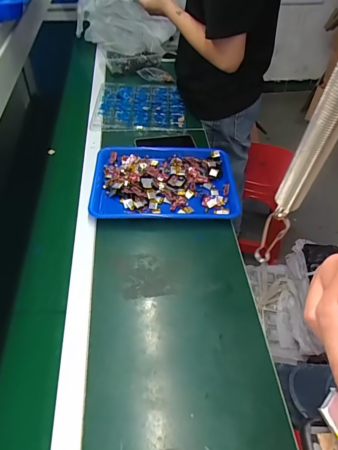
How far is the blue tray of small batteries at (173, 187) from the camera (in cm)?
82.9
